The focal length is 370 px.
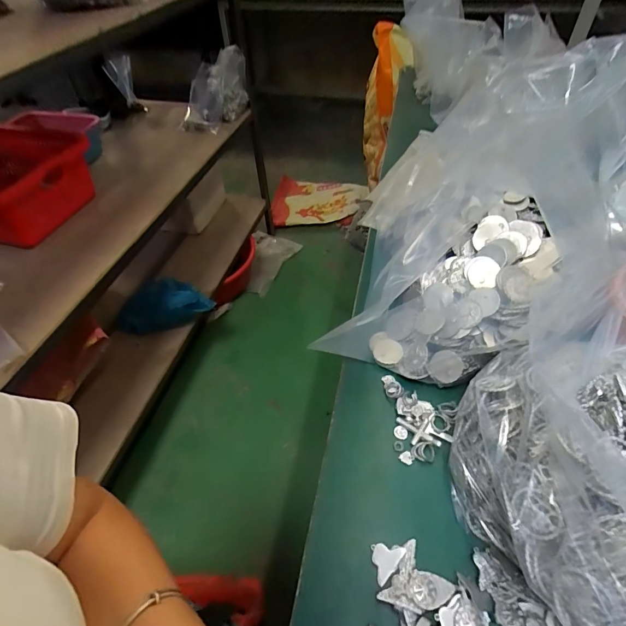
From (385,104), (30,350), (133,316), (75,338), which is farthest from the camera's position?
(385,104)

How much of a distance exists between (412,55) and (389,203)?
58.6 cm

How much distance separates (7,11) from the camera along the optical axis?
30.44 inches

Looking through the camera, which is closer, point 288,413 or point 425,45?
point 425,45

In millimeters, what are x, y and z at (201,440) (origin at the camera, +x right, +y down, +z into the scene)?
(-329, 378, 1103)

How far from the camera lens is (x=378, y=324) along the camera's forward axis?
1.631ft

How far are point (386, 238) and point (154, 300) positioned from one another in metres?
0.721

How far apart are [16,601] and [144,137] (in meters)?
1.163

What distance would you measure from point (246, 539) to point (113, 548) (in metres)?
0.782

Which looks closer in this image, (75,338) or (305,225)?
(75,338)

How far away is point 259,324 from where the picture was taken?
139.4cm

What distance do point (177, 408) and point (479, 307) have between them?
3.313ft

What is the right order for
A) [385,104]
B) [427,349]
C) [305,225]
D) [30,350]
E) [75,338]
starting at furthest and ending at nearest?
[305,225]
[385,104]
[75,338]
[30,350]
[427,349]

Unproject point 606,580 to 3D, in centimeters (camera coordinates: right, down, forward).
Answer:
(19.4, 17.7, 24.6)

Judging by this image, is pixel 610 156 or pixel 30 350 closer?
pixel 610 156

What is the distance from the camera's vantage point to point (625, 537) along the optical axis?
241mm

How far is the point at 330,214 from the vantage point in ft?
5.617

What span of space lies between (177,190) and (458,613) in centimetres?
95.7

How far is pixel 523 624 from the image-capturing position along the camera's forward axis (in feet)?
0.998

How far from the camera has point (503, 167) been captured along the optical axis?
52.1 cm

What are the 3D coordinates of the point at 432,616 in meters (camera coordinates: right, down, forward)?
(0.098, 0.250, 0.307)

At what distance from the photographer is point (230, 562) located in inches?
37.07

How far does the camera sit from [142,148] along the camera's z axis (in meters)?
1.067
